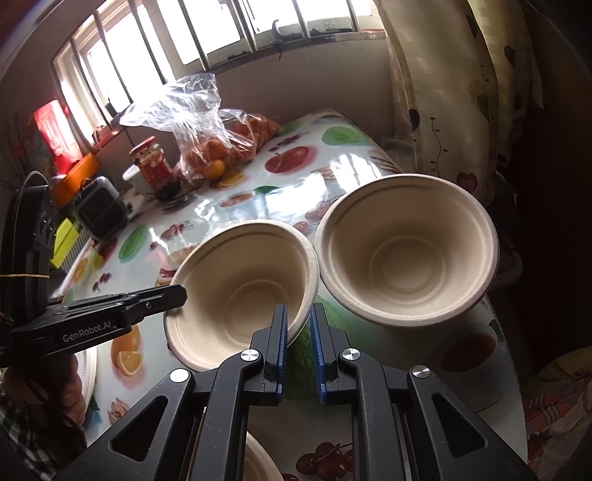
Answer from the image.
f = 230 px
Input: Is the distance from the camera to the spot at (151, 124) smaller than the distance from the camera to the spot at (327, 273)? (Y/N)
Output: N
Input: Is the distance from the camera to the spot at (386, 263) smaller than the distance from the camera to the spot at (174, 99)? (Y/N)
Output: Y
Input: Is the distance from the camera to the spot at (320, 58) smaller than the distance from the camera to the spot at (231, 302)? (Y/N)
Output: N
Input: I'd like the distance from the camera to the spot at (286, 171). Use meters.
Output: 0.339
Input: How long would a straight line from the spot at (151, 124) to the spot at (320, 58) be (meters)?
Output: 0.440
